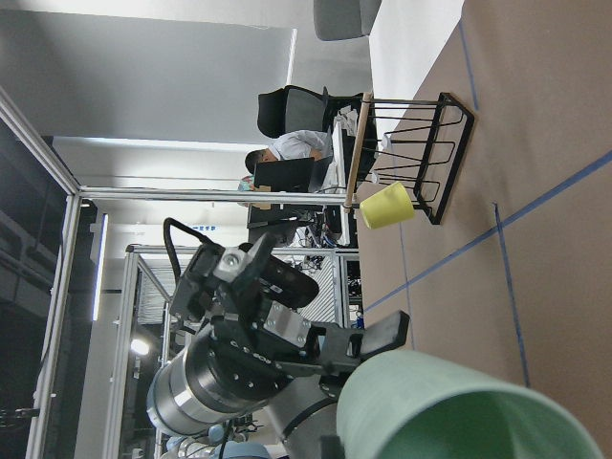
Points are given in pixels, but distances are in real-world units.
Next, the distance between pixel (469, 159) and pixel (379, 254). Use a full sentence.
The segment joining pixel (469, 159) and pixel (379, 254) has a length of 550 millimetres.
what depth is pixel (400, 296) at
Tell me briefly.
The camera is separated from pixel (400, 296) by 1095 millimetres.
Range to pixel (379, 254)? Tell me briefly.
From the lens, pixel (379, 254) is about 1267 millimetres away.
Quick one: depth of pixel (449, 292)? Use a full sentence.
The estimated depth of pixel (449, 292) from the camera is 832 millimetres.
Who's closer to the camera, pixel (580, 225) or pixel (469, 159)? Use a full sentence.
Of the two, pixel (580, 225) and pixel (469, 159), the one nearest the camera is pixel (580, 225).
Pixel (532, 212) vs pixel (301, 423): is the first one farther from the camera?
yes
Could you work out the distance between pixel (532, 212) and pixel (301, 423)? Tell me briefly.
The distance of pixel (532, 212) from pixel (301, 423) is about 417 millimetres.
